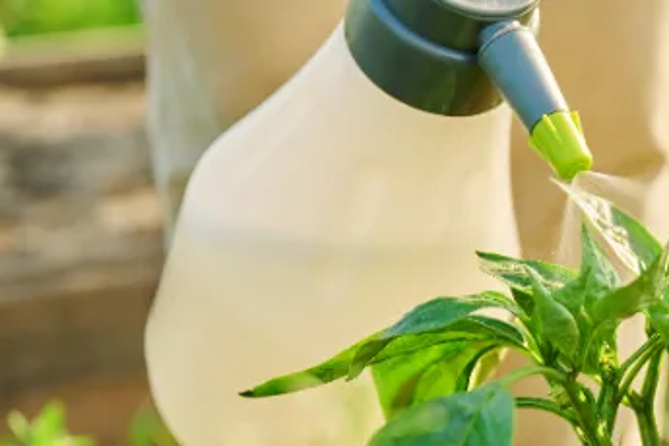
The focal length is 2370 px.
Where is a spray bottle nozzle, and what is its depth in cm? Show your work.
Pixel: (534, 95)
Edges: (493, 24), (580, 173)
Apparent span = √((580 − 493)² + (173 − 24)²) = 173 px
Actual span ≈ 7.0 cm
Distance from the camera = focal length × actual span / apparent span = 2370 × 7.0 / 173 = 95.9 cm
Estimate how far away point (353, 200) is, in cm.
105.4
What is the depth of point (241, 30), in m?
1.226
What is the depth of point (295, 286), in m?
1.079
